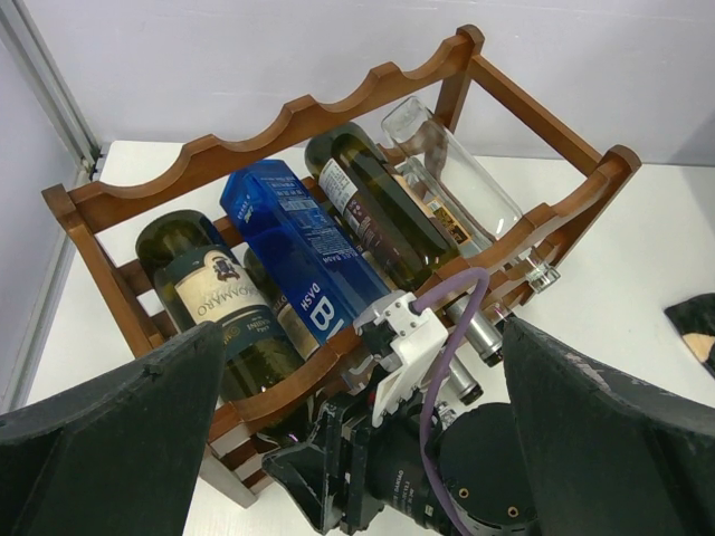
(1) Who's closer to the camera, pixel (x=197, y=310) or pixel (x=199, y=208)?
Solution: Pixel (x=197, y=310) is closer to the camera.
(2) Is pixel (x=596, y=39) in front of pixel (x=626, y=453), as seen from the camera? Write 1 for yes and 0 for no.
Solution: 0
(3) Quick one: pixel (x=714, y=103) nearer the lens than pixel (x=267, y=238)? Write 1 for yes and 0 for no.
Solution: 0
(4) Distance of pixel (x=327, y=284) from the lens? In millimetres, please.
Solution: The camera is 392 millimeters from pixel (x=327, y=284).
